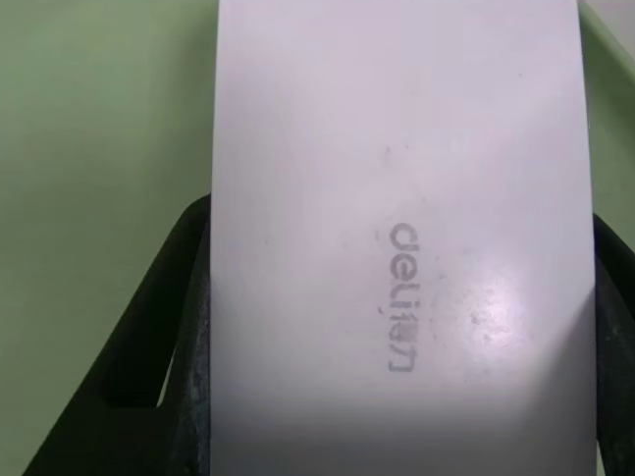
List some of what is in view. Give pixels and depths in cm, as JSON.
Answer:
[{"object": "green tray", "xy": [34, 269], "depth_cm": 15.6}, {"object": "white case", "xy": [402, 124], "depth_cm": 10.3}]

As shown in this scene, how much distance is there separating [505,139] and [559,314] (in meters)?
0.029

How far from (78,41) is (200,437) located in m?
0.112

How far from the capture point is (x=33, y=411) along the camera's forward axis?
6.02 inches

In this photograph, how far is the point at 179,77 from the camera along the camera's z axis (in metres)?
0.158

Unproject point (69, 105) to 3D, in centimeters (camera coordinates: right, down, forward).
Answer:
(-6.2, -3.3, 16.0)

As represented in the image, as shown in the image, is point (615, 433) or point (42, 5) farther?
point (42, 5)

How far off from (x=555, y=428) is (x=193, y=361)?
0.057 metres

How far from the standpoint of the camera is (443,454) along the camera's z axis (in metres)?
0.099

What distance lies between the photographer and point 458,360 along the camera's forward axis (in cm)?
9.9

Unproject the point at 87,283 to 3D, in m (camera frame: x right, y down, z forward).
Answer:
(-0.055, 0.011, 0.155)

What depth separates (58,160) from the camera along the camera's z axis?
0.519ft

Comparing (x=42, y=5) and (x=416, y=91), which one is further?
(x=42, y=5)

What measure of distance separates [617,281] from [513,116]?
0.033 m

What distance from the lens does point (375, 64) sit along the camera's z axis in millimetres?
105

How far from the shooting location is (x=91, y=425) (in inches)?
3.18

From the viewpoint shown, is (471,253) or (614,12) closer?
(471,253)

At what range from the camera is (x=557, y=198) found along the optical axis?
10.1 cm
